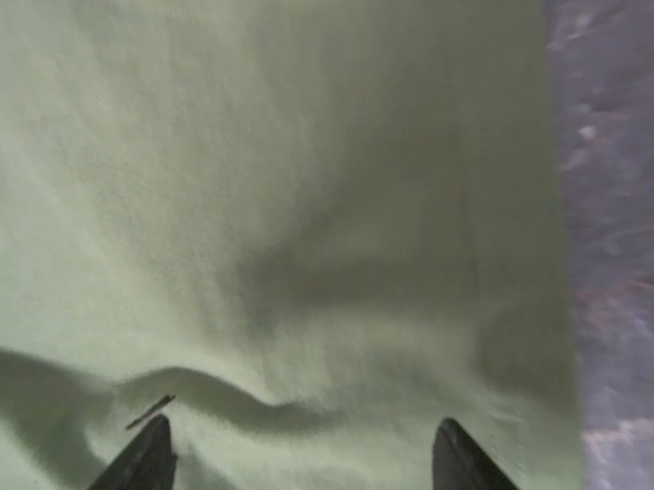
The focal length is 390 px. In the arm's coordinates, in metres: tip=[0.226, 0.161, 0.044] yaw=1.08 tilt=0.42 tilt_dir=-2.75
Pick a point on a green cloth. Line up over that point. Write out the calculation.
Green cloth: pixel (164, 139)
Where the gripper would land: (338, 357)
Offset right in the image ≈ -0.052 m
Offset up in the image ≈ 0.065 m
Image right, in the arm's axes = (cos(yaw), sin(yaw)) = (cos(1.08), sin(1.08)) = (0.471, 0.882)
Image up, in the arm's axes = (-sin(yaw), cos(yaw)) = (-0.882, 0.471)
Move = offset right × image right + offset up × image up = -0.052 × (0.471, 0.882) + 0.065 × (-0.882, 0.471) = (-0.082, -0.015) m
Goal = tip + move = (0.226, 0.161) + (-0.082, -0.015) = (0.144, 0.146) m
Distance to move = √((-0.082)² + (-0.015)²) = 0.083 m
Lined up already (within 0.02 m)? 0.083 ≥ 0.02, so no
